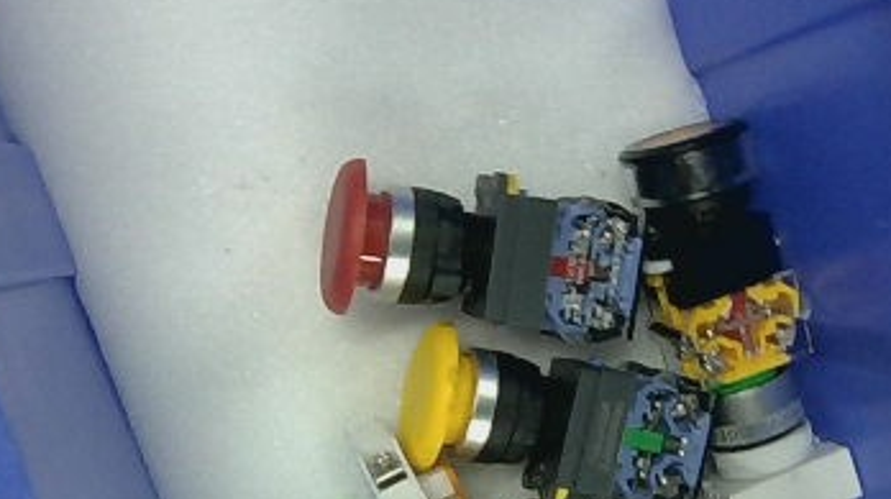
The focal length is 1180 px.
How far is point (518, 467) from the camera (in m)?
0.319
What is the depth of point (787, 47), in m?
0.273
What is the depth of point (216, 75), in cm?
30.1
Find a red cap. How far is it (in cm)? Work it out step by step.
Position in the image: (354, 216)
Opposite edges: (350, 307), (363, 161)
Apparent size = √((363 − 350)² + (307 − 161)²) = 147 px
Actual size ≈ 3.5 cm
Distance from the camera = focal length × actual size ÷ apparent size = 1180 × 3.5 ÷ 147 = 28.1 cm
